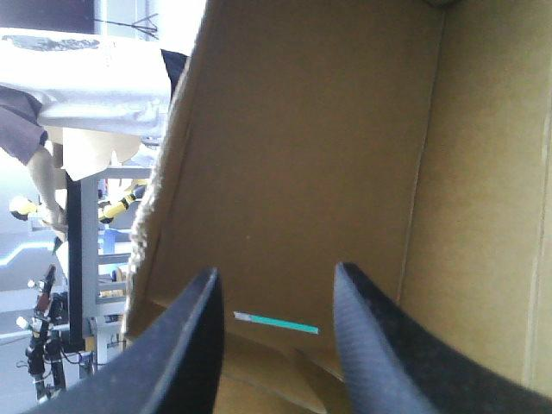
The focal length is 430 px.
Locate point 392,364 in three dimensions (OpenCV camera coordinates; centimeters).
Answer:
(2.0, 2.9, 7.1)

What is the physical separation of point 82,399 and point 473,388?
0.057 m

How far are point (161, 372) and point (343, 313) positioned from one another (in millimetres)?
49

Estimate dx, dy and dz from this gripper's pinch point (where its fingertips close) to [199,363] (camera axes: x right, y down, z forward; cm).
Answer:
(-1.7, 0.6, -3.0)

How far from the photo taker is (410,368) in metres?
0.069

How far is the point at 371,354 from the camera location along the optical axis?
8.2cm

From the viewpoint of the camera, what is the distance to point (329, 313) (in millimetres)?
183

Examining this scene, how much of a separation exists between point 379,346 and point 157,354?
0.130 feet

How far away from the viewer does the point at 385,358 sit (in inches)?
2.89

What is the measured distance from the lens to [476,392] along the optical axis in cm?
6.1

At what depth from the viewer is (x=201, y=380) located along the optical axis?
0.091m

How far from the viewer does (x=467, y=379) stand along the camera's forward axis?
65 mm

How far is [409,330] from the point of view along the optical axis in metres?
0.082

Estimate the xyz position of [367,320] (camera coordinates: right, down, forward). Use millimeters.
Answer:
(19, 27, 86)

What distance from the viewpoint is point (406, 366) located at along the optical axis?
0.070 m

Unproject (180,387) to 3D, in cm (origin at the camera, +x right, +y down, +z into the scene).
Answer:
(-1.6, 3.4, 7.3)

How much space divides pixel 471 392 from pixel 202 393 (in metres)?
0.055

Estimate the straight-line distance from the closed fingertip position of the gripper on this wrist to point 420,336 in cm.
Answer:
4.8

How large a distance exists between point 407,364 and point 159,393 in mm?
39
